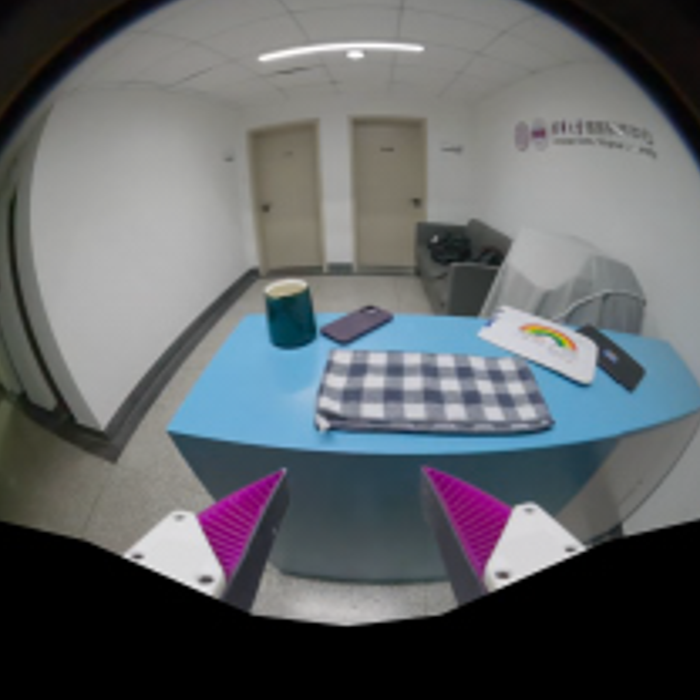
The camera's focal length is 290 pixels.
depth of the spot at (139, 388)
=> The depth is 1.79 metres.
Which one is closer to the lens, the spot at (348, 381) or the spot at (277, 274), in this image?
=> The spot at (348, 381) is in front.
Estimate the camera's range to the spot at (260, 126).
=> Looks like 2.93 metres.
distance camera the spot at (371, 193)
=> I'd estimate 3.51 metres.
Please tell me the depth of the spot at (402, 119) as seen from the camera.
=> 2.84 metres or so.
